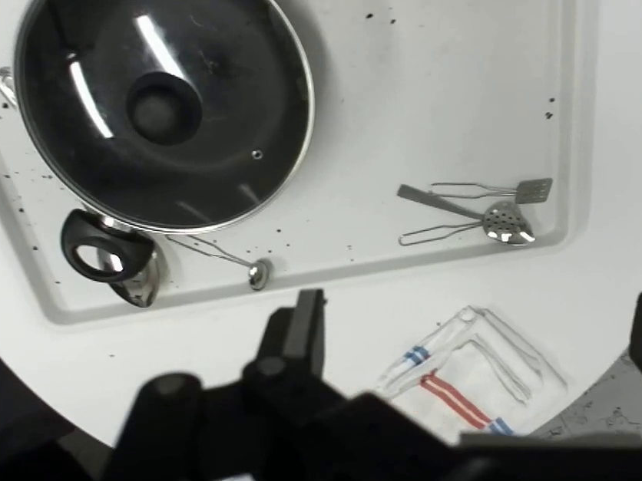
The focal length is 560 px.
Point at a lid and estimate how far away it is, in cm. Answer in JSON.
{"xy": [239, 69], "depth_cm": 55.8}
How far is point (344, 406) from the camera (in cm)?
9.7
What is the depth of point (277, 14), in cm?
45.6
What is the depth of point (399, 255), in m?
0.651
